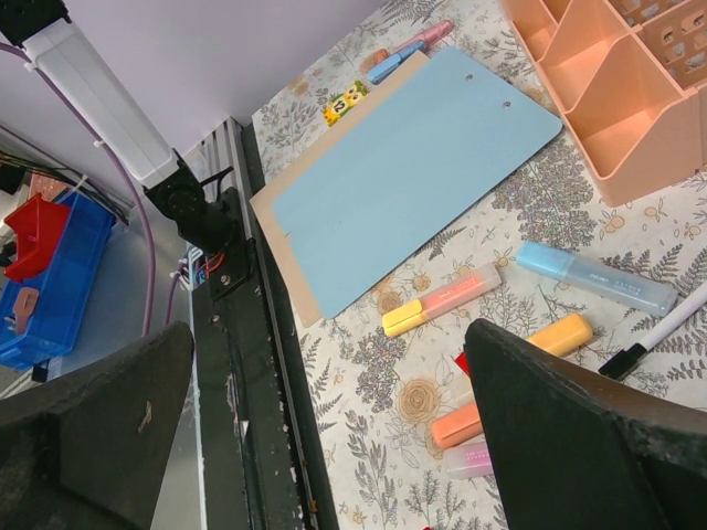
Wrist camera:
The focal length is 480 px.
The surface at (566, 187) has a depth from the camera of 44.0 cm.
Looking at the surface at (508, 432) and the surface at (593, 91), the camera sits closer to the surface at (508, 432).
Out of the surface at (613, 222) and the surface at (538, 54), closest to the camera is the surface at (613, 222).
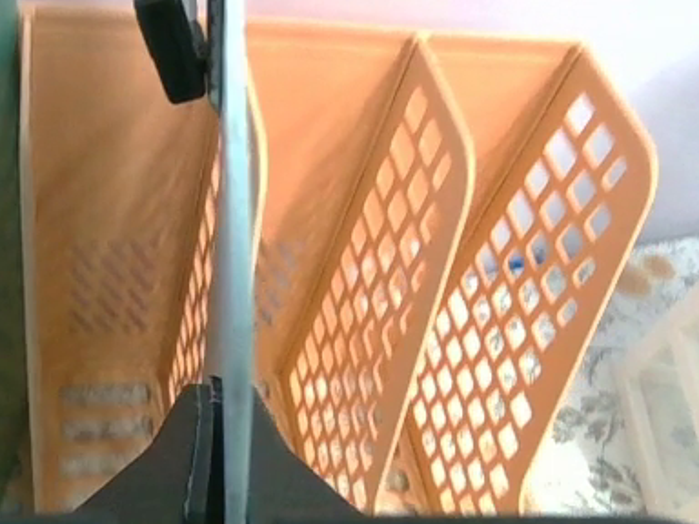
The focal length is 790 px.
The surface at (512, 317) has a depth from the camera of 42.0 cm.
Looking at the surface at (548, 481) and the surface at (608, 231), the camera sits closer to the surface at (608, 231).
Out of the surface at (698, 484) and the surface at (410, 375), closest to the camera is the surface at (410, 375).
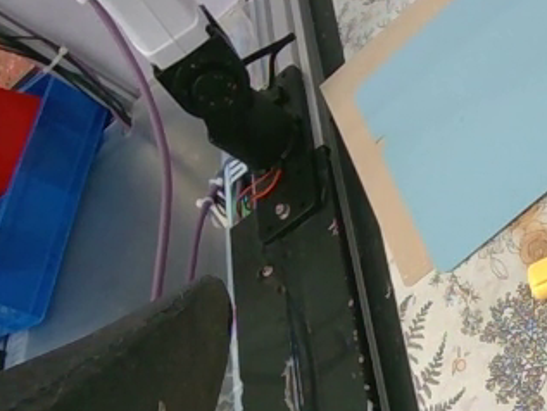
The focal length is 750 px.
The surface at (137, 240) has a depth from the camera of 86.0 cm.
Looking at the surface at (383, 399) and the surface at (385, 90), the camera sits closer to the surface at (383, 399).
Out of the surface at (178, 83) and the surface at (147, 254), closest to the camera is the surface at (178, 83).
